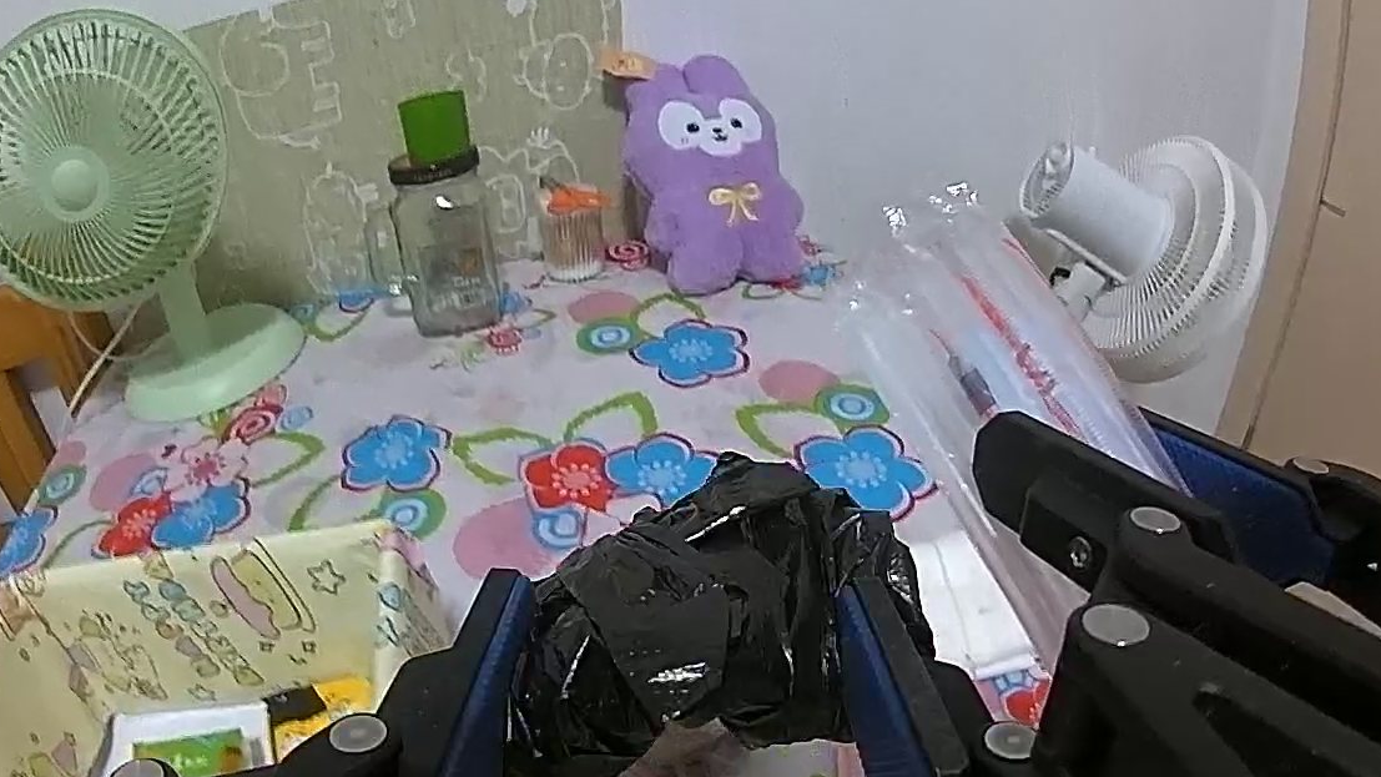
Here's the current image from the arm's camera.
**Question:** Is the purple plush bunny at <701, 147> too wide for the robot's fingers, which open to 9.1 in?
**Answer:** No

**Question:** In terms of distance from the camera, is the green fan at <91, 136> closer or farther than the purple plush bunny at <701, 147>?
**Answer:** Closer

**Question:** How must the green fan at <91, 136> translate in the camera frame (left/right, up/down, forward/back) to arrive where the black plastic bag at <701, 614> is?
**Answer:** Right by 14.7 in; down by 7.6 in; back by 10.2 in

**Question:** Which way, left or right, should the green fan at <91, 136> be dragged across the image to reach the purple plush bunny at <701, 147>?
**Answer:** Right

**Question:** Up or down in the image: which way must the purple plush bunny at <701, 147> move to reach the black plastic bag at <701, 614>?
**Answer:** Down

